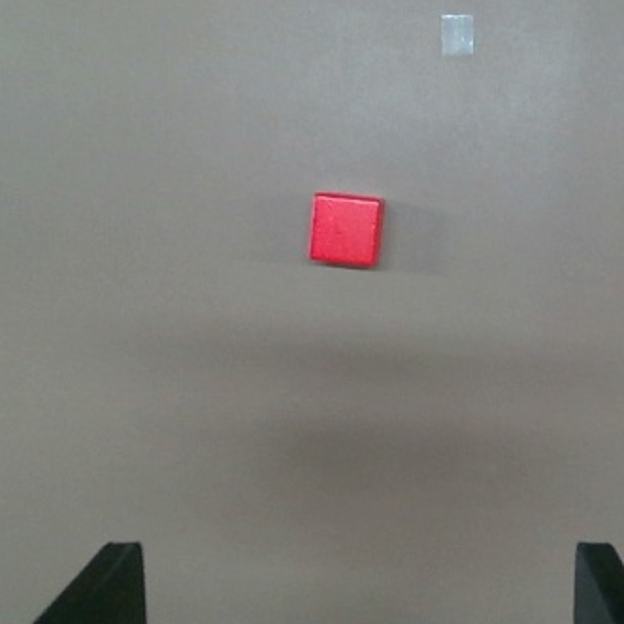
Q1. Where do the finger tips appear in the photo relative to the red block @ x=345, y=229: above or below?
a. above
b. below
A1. b

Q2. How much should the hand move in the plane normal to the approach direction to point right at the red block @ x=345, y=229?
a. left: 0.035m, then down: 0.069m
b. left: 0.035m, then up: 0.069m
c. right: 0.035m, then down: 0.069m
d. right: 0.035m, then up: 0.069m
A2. b

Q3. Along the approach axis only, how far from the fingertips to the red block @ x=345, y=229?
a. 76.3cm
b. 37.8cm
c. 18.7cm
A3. b

